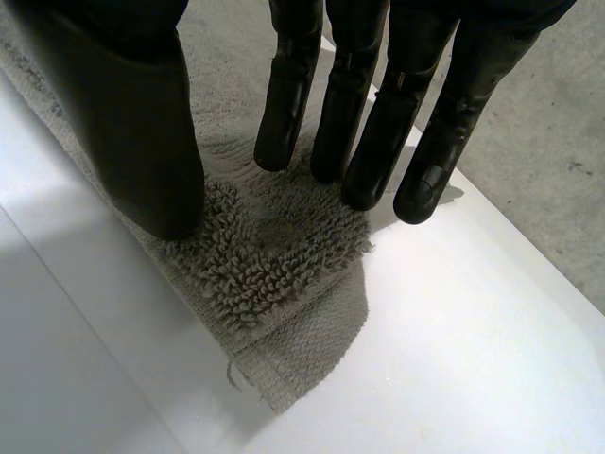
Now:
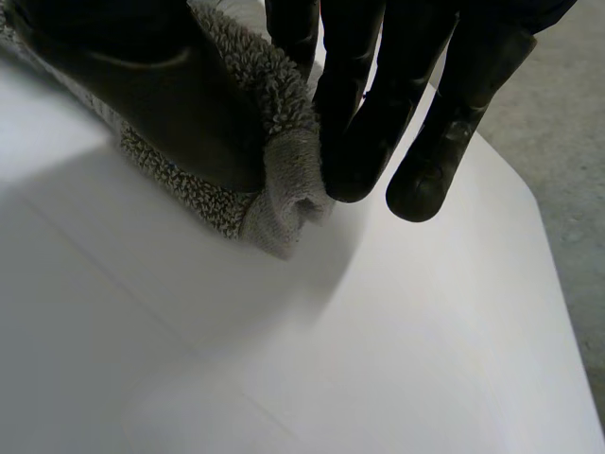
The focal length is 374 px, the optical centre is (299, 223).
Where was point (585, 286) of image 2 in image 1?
out of view
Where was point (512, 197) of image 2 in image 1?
out of view
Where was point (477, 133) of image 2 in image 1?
[566, 280]
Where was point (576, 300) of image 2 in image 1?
out of view
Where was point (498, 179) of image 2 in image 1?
[603, 341]
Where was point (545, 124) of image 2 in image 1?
out of view
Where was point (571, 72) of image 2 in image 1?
out of view
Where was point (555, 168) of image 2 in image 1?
out of view
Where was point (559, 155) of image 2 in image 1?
out of view
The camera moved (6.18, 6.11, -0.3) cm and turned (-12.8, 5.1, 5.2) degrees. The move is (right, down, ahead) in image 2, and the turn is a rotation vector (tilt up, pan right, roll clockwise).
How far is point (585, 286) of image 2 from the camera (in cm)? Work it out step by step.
In image 1: out of view, so can't triangulate
Estimated depth ≈ 60.7 cm
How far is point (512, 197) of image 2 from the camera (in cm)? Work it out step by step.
In image 1: out of view, so can't triangulate
Estimated depth ≈ 46.1 cm
